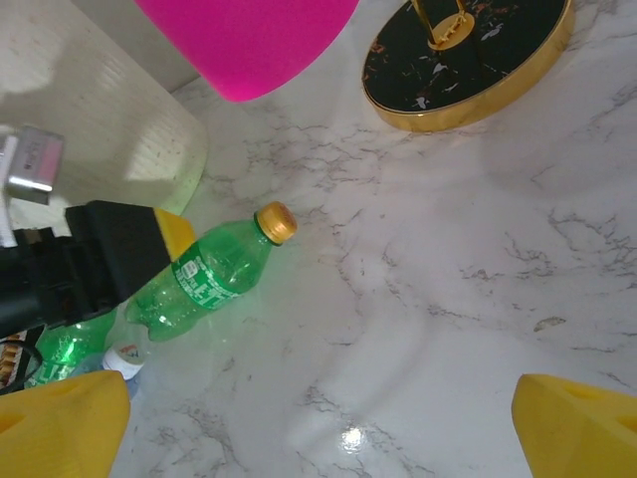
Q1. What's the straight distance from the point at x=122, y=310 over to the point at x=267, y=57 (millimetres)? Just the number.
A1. 381

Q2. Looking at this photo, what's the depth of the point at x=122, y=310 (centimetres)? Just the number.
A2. 43.7

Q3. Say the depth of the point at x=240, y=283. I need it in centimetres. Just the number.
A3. 29.7

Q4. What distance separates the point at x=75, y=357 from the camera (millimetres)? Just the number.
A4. 382

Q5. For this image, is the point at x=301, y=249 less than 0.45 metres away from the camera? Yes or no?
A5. yes

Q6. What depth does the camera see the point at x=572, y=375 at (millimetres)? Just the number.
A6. 178

